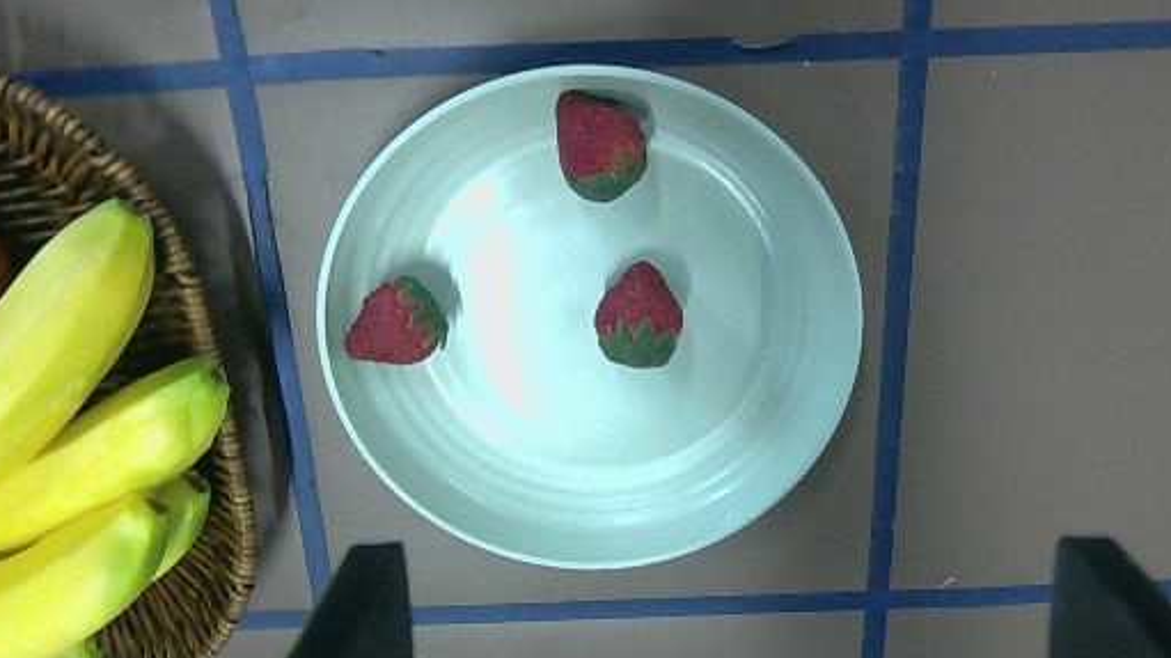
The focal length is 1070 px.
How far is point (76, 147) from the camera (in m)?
0.350
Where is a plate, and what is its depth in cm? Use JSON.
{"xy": [548, 452], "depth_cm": 42.4}
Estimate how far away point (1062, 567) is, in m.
0.141
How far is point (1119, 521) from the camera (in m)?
0.450
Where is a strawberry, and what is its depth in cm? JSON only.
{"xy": [640, 319], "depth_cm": 37.5}
